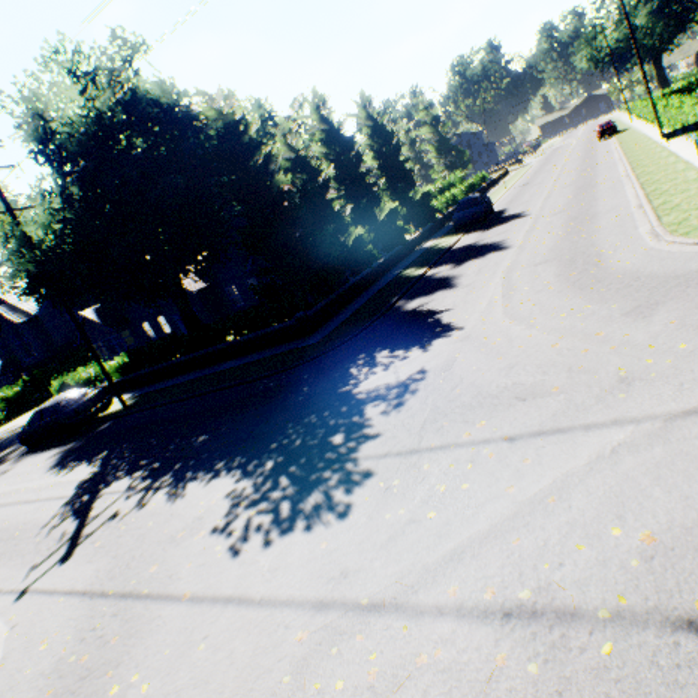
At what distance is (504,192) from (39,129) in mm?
31900

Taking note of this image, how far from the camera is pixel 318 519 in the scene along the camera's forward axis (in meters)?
7.20

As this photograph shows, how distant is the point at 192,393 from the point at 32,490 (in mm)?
5379

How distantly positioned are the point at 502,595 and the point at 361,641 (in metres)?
1.43

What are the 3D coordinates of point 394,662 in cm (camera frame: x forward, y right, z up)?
(456, 43, -274)

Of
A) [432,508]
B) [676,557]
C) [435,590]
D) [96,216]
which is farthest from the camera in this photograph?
[96,216]

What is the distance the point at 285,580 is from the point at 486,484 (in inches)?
108

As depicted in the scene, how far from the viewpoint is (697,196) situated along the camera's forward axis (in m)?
12.9

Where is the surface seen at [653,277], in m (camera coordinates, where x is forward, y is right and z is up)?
(9.40, 6.33, 1.49)

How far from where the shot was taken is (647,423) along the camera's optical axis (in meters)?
5.69

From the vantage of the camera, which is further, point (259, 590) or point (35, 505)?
point (35, 505)

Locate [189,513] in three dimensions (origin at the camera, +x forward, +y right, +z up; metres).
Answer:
(9.35, -2.86, -2.92)

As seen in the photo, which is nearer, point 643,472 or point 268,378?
point 643,472

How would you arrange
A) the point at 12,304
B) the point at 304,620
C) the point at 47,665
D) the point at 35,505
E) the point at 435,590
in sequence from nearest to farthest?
the point at 435,590, the point at 304,620, the point at 47,665, the point at 35,505, the point at 12,304

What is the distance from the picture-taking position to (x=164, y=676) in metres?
5.83

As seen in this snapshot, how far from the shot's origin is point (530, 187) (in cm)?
3388

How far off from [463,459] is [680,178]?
15.6 metres

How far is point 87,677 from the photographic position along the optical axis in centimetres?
645

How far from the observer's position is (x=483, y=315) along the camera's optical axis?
1209 cm

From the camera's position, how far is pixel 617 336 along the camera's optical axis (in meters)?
7.92

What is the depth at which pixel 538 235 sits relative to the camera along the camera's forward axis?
1783 centimetres

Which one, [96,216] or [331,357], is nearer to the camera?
[331,357]

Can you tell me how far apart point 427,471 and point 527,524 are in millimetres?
1959
